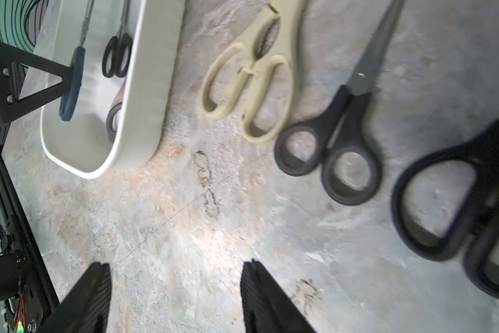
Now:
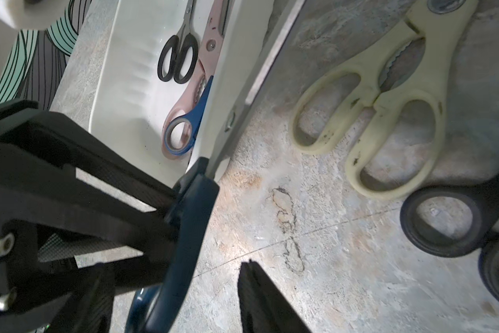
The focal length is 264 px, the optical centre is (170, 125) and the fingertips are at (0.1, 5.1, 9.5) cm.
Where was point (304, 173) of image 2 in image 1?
[214, 135]
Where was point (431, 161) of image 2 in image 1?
[288, 106]
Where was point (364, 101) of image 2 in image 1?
[245, 69]
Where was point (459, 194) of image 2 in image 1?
[307, 127]
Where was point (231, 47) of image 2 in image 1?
[142, 36]
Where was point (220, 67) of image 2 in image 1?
[134, 53]
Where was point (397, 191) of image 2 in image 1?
[270, 133]
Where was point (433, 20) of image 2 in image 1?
[283, 2]
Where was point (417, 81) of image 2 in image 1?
[277, 48]
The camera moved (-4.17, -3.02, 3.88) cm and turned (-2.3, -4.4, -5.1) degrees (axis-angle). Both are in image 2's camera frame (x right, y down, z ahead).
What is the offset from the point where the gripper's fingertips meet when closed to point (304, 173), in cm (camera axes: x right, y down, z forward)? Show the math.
In image 1: (214, 135)
Lens distortion: small
Without the rotation = (214, 135) rotated by (2.3, 4.4, 5.1) degrees = (234, 129)
Shift in x = 234 - 304 = -70 px
Pixels from centre = 234 - 170 = 64 px
Depth = (focal length * move right - pixels from centre * move ahead) / shift = (264 * (-4.17) - 64 * 3.88) / (-70) = (-1100.88 - 248.32) / (-70) = -1349.2 / (-70) = 19.3 cm
Right of the camera ~ 9.8 cm
Down from the camera ~ 3.3 cm
From the fingertips = (right, down, depth) - fingertips = (9.8, 3.3, 19.3) - (0.1, 5.1, 9.5) = (9.7, -1.8, 9.8) cm
Between the fingers? no
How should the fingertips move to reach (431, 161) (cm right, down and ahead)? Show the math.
In image 1: (288, 106)
Lens distortion: small
Without the rotation = (288, 106) rotated by (2.3, 4.4, 5.1) degrees = (315, 106)
Shift in x = 315 - 431 = -116 px
Pixels from centre = 315 - 170 = 145 px
Depth = (focal length * move right - pixels from centre * move ahead) / shift = (264 * (-4.17) - 145 * 3.88) / (-116) = (-1100.88 - 562.6) / (-116) = -1663.48 / (-116) = 14.3 cm
Right of the camera ~ 14.2 cm
Down from the camera ~ 1.8 cm
From the fingertips = (right, down, depth) - fingertips = (14.2, 1.8, 14.3) - (0.1, 5.1, 9.5) = (14.1, -3.3, 4.8) cm
Between the fingers? no
